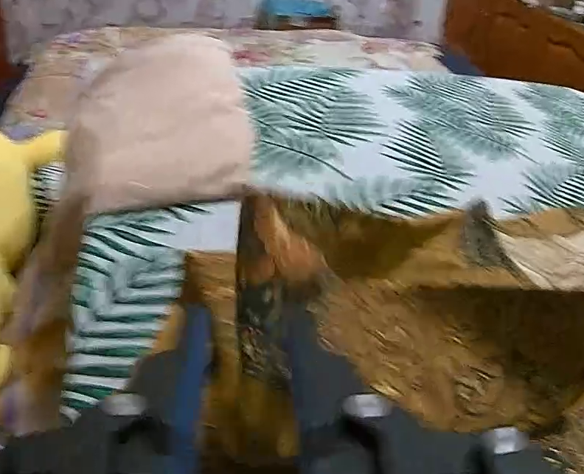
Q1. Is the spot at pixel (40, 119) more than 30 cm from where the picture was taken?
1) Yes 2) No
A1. 1)

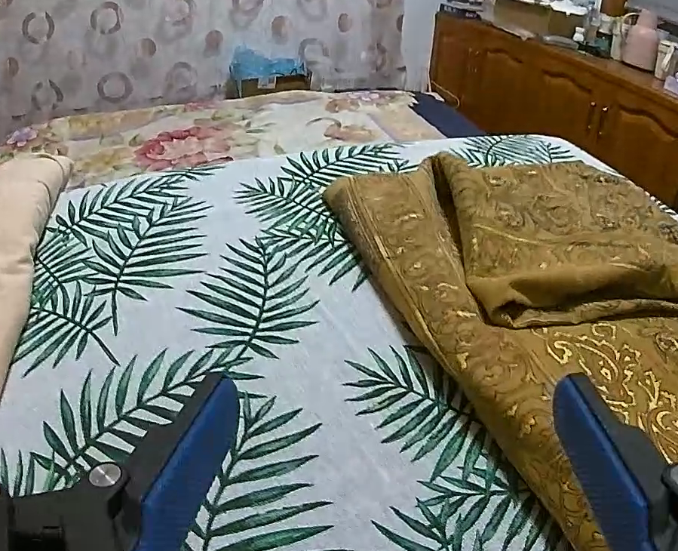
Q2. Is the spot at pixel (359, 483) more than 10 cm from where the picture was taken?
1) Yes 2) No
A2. 1)

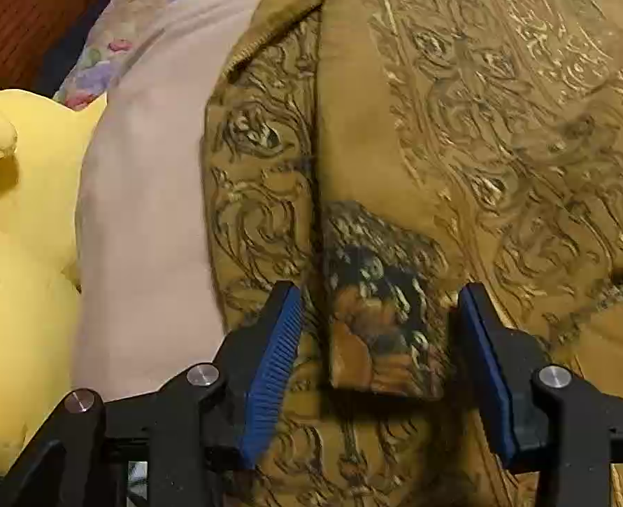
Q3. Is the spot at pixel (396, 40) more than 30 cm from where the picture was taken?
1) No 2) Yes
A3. 1)

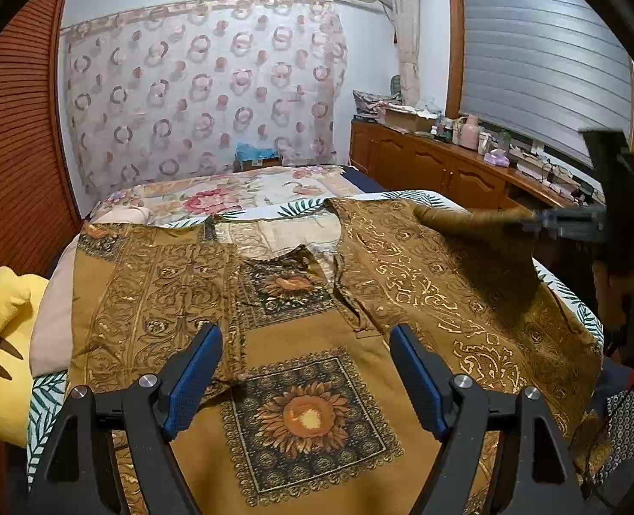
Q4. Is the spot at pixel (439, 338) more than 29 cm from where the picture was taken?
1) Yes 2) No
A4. 2)

